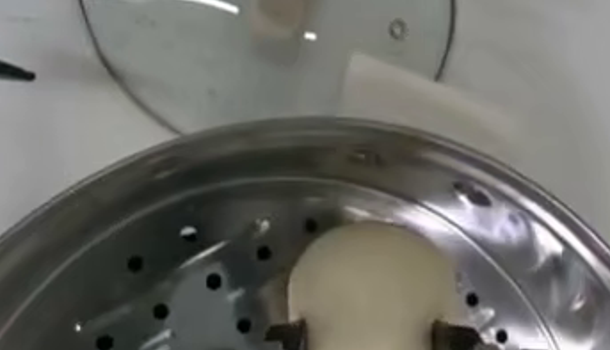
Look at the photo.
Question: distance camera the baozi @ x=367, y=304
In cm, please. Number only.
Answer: 22.5

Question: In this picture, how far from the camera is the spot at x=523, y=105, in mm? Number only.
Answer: 463

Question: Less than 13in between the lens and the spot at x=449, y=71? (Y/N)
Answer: N

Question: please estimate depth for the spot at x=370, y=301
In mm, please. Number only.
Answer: 225

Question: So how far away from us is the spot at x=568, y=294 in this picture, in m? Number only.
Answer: 0.231

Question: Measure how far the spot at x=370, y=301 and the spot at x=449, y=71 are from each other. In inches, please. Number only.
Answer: 10.9

